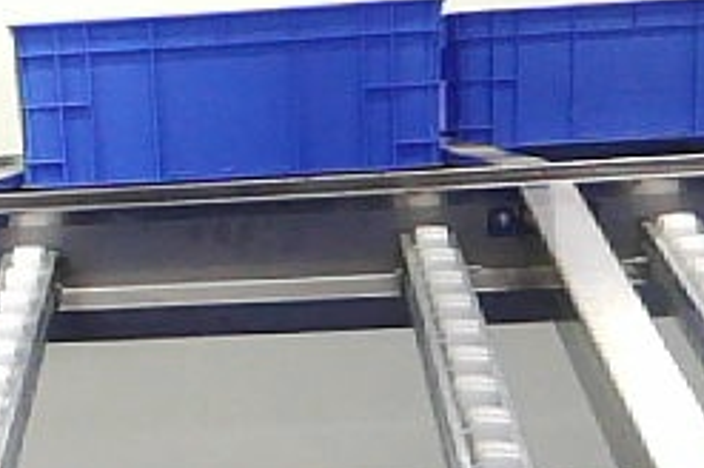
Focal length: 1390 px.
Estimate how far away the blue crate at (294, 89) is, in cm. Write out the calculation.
Physical size ≈ 38.8 cm
Edges: (23, 109), (438, 81)
Size in pixels = √((438 − 23)² + (109 − 81)²) = 416 px
Distance from the camera = focal length × physical size ÷ size in pixels = 1390 × 38.8 ÷ 416 = 129.6 cm
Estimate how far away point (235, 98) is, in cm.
130.9
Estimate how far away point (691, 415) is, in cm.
68.2
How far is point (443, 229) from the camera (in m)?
0.984
